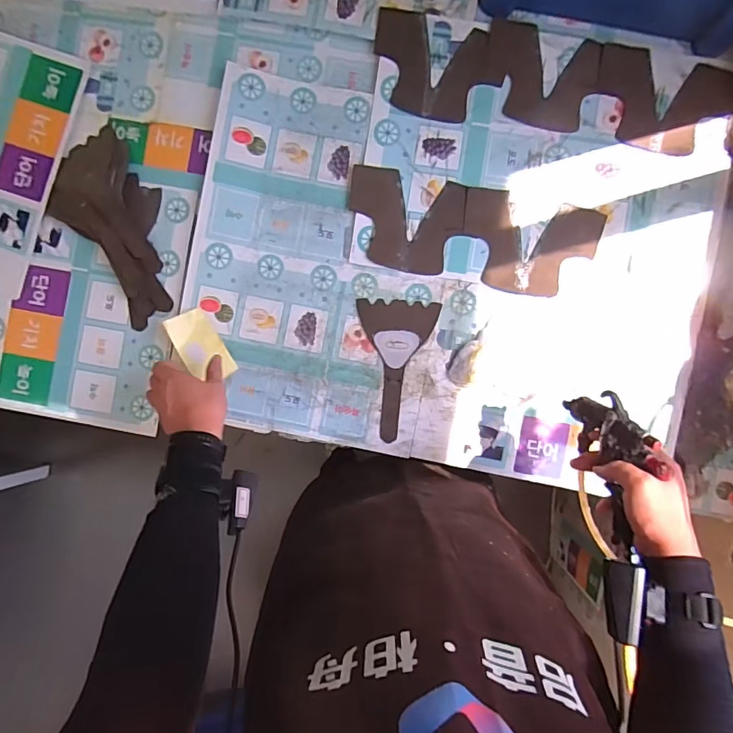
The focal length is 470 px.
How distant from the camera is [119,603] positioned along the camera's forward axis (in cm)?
39.1

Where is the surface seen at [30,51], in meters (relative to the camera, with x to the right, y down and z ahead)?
(-0.527, -0.493, 0.765)

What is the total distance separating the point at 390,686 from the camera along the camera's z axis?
0.273 m

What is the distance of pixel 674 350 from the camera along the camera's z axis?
66.8 centimetres

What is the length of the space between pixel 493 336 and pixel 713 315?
311 mm

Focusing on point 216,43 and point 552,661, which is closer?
point 552,661

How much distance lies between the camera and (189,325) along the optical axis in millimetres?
695

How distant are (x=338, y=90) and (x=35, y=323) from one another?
0.591 meters

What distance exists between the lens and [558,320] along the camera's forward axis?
2.279 feet

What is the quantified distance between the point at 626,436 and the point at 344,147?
1.850 feet

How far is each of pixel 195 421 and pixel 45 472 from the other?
4.136ft

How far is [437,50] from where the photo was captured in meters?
0.723

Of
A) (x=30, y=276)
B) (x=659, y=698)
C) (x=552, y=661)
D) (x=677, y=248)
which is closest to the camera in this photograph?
(x=552, y=661)

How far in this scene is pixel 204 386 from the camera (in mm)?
576

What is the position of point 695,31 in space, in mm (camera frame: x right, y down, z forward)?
(461, -468, 663)

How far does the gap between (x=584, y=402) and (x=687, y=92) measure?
515 millimetres

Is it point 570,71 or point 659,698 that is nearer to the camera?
point 659,698

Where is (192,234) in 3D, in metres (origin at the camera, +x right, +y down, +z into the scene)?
(-0.265, -0.200, 0.725)

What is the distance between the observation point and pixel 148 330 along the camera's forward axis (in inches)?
28.53

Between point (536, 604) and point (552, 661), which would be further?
point (536, 604)

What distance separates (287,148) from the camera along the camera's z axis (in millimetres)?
732

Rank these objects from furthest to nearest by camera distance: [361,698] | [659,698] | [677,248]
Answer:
[677,248] > [659,698] > [361,698]

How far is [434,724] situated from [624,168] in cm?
74.3
